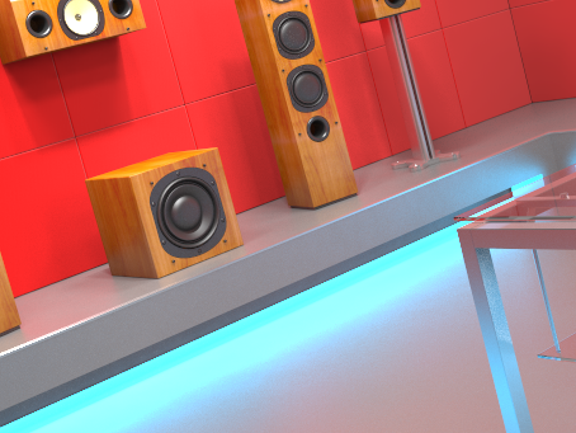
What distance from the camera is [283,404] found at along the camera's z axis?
9.92 ft

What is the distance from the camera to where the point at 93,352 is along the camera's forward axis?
3.48 m

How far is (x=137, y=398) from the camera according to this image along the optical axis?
135 inches

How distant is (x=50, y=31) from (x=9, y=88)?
0.30m

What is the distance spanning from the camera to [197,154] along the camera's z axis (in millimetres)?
3903

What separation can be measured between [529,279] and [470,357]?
643 mm

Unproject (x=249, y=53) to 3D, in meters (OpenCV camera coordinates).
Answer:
(-0.15, -0.64, 4.41)

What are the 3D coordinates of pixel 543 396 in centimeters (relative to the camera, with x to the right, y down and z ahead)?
(59, 41, 259)

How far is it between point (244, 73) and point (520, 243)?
11.6 ft

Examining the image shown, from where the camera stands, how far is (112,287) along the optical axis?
12.7 feet

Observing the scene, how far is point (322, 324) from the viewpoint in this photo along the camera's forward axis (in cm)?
368

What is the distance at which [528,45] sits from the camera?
5.66 metres

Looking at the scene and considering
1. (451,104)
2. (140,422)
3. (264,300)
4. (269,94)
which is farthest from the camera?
(451,104)

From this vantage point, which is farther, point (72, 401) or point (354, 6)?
point (354, 6)

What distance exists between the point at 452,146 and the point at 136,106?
4.76 feet

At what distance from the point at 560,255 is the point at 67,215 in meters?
1.83

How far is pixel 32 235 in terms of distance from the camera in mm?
4207

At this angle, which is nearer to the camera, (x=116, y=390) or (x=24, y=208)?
(x=116, y=390)

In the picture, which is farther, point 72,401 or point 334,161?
point 334,161

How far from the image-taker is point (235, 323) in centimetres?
399

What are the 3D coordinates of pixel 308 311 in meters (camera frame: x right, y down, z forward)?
(0.07, 0.32, 3.88)

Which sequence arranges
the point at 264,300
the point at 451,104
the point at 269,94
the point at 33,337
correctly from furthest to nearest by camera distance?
the point at 451,104 → the point at 269,94 → the point at 264,300 → the point at 33,337

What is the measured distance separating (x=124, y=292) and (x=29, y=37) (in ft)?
3.21
